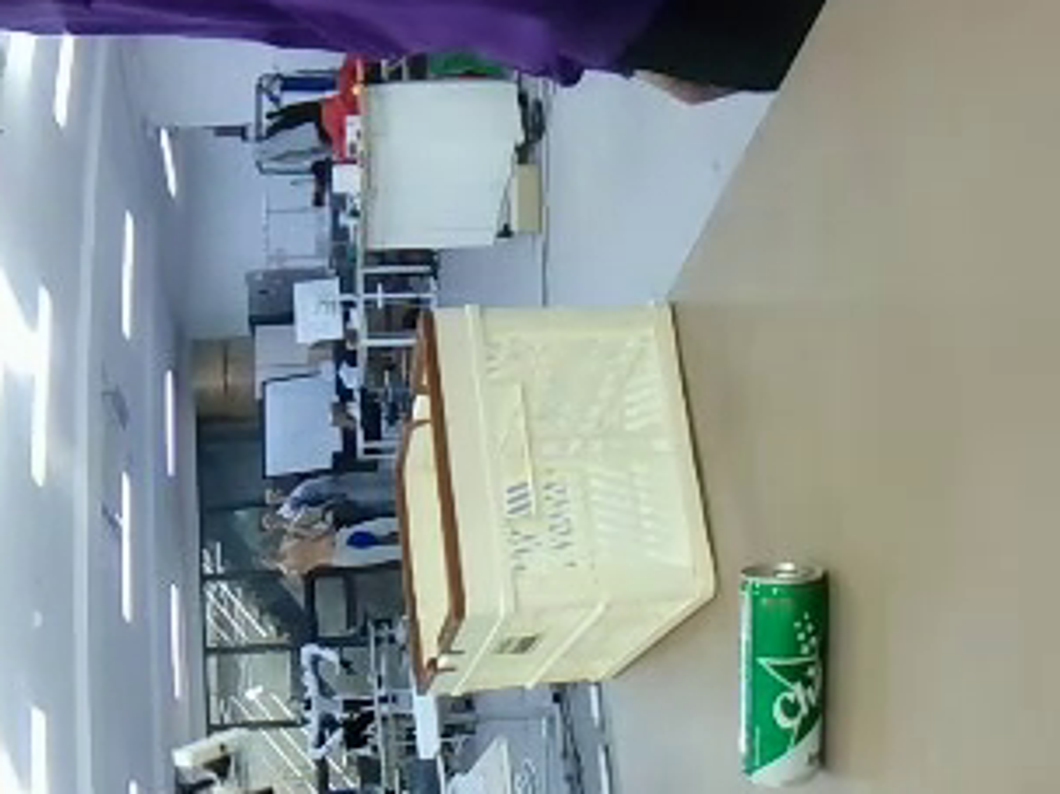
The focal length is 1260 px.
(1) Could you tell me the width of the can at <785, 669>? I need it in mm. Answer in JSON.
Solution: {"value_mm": 55}
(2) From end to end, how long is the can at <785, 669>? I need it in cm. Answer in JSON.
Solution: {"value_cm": 14.1}
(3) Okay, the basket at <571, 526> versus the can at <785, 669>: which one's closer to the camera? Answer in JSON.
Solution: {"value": "can"}
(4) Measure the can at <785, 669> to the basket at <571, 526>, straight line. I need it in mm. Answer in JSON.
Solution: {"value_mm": 243}
